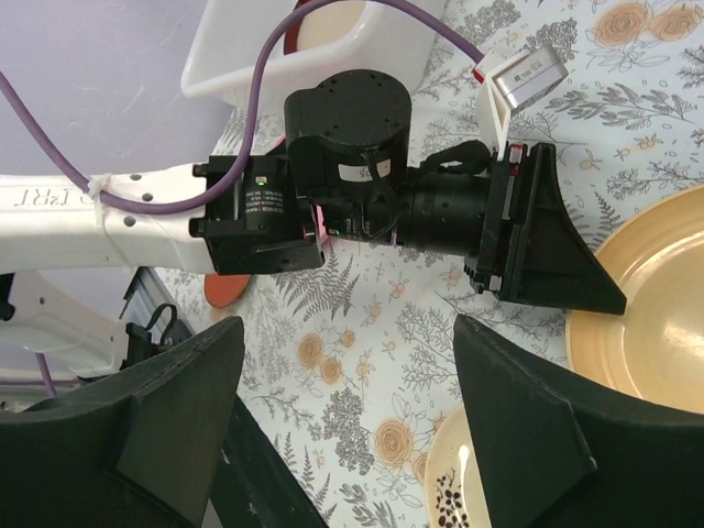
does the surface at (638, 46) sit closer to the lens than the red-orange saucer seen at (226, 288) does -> yes
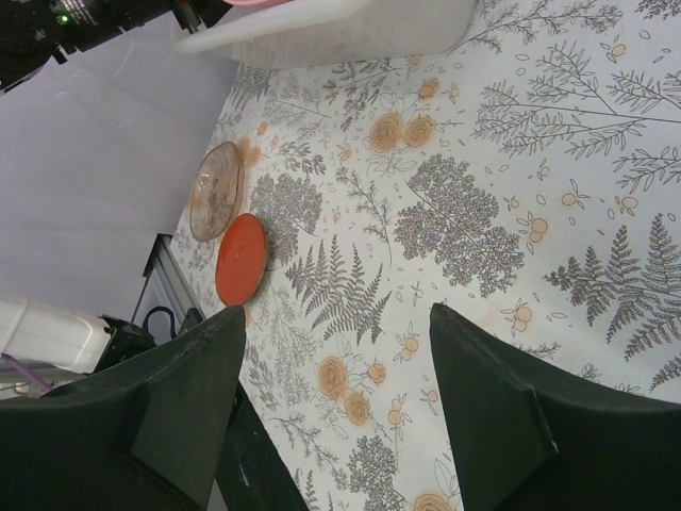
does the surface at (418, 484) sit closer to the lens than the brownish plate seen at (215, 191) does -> yes
